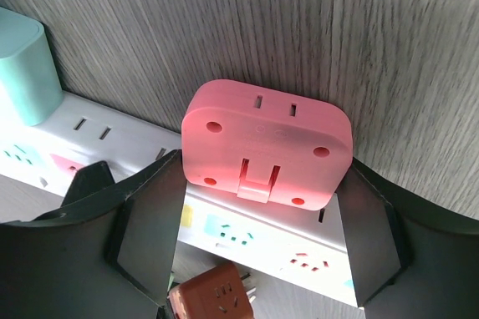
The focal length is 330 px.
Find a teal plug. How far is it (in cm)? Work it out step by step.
Location: (30, 89)
Edges: (31, 18), (31, 125)
Size in the image = 125 - 18 = 107 px
True size: about 4.9 cm
Depth = focal length * true size / size in the image = 330 * 4.9 / 107 = 15.1 cm
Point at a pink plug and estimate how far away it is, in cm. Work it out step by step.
Location: (262, 144)
Edges: (182, 126), (349, 165)
Size in the image = sqrt((349 - 182)^2 + (165 - 126)^2) = 171 px
True size: about 6.4 cm
Depth = focal length * true size / size in the image = 330 * 6.4 / 171 = 12.4 cm
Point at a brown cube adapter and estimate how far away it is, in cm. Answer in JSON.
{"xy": [214, 295], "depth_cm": 29.5}
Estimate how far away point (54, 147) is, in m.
0.16
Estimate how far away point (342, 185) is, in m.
0.14
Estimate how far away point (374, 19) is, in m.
0.10
